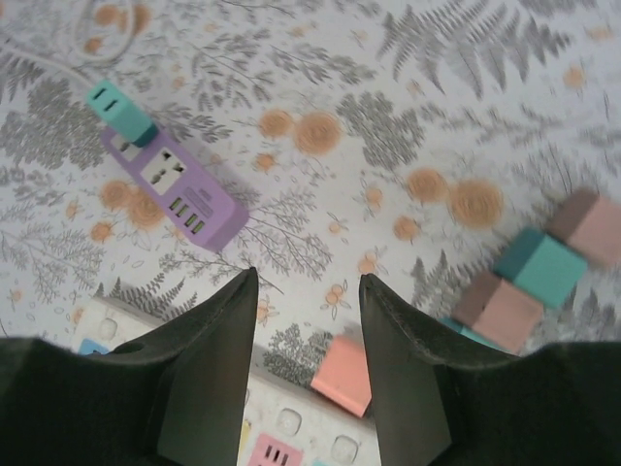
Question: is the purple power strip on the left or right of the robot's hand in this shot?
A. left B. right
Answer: A.

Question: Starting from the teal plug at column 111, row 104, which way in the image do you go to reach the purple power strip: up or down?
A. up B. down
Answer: B.

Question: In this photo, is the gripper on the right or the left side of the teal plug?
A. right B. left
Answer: A.

